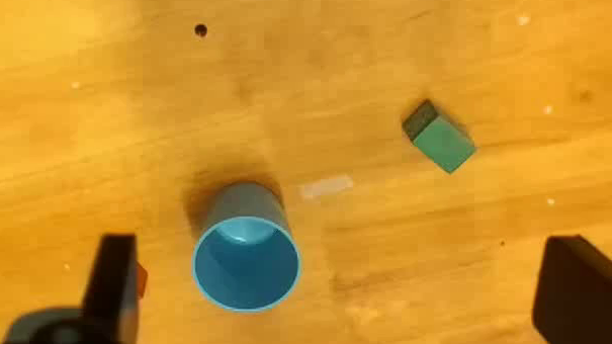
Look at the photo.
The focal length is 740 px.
Q1. Work out how far the blue cup at (247,250) is from the camera's viewpoint.
A1. The blue cup at (247,250) is at a depth of 61.0 cm.

Q2. What is the distance between the camera and the table at (16,93)?
A2. From the viewpoint of this photo, the table at (16,93) is 56.5 cm away.

Q3. How far off is the spot at pixel (415,282) from whoever took this picture?
A3. The camera is separated from the spot at pixel (415,282) by 65.1 cm.

Q4. What's the camera's distance to the spot at pixel (442,197)?
A4. Looking through the camera, the spot at pixel (442,197) is about 62.3 cm away.

Q5. From the camera's point of view, which is nearer: the spot at pixel (593,270) or the spot at pixel (556,177)?
A5. Looking at the spot at pixel (593,270) and the spot at pixel (556,177), what sits nearer the lens is the spot at pixel (593,270).

Q6. Could you estimate how far the spot at pixel (400,134) is from the camera?
A6. The camera sees the spot at pixel (400,134) at a depth of 59.8 cm.

Q7. How far away does the spot at pixel (224,230) sit from the point where this was shot?
A7. The camera sees the spot at pixel (224,230) at a depth of 60.9 cm.

